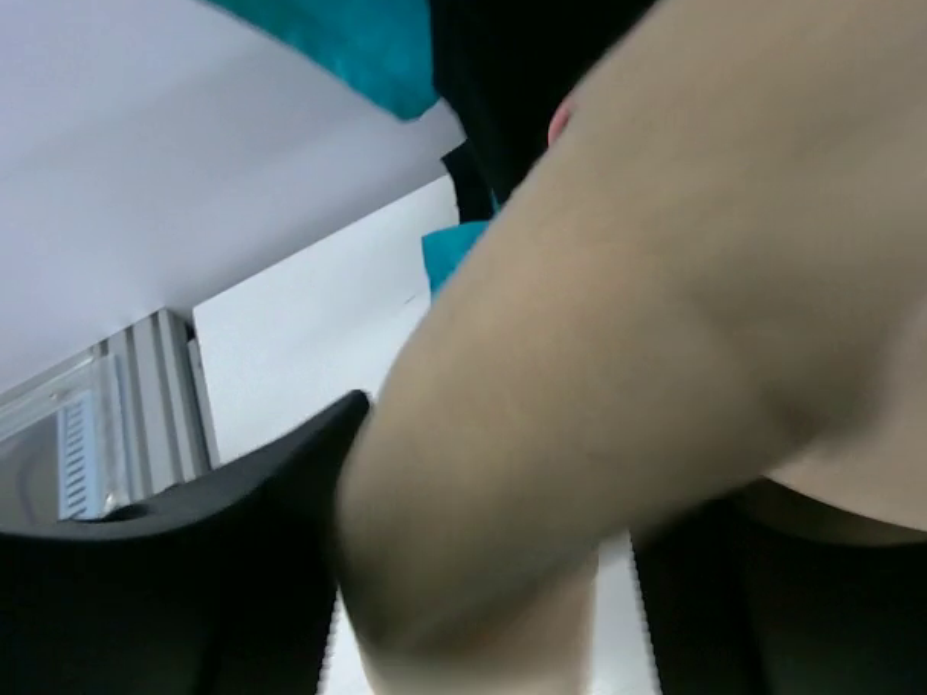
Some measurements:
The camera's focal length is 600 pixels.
[request] How far is the beige fabric @ (687, 269) from where the picture was taken? Answer in a sentence.
[reply] The camera sees the beige fabric @ (687, 269) at a depth of 3.3 inches.
[request] sideways move needed to align with the beige fabric @ (687, 269)? Answer in a sentence.
[reply] The TCP must translate sideways to align with the beige fabric @ (687, 269), by 1.2 inches to the right.
